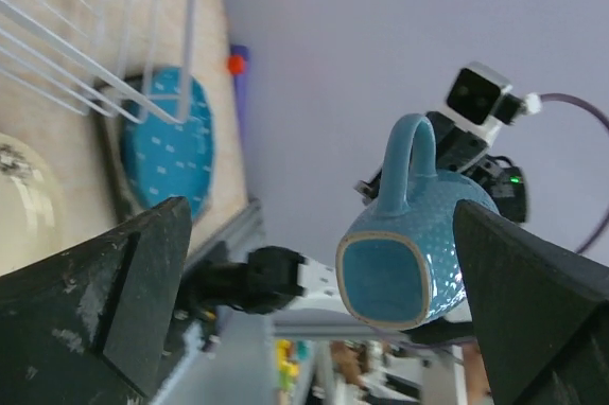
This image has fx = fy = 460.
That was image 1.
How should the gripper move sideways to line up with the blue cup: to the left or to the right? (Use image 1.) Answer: right
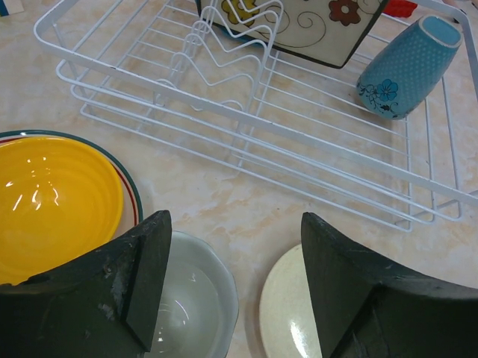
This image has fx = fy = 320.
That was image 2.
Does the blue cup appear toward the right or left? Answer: right
